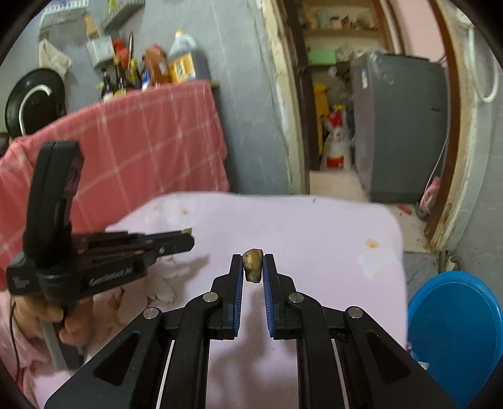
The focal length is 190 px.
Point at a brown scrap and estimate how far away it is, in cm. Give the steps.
Location: (252, 264)
Endpoints: (253, 248), (253, 282)
Size in the image = 282 - 248 = 34 px
Actual size ≈ 2.2 cm
Distance = focal length * actual size / size in the image = 190 * 2.2 / 34 = 12.3 cm
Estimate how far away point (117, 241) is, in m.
0.161
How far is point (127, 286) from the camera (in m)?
0.174
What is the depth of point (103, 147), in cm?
28.0
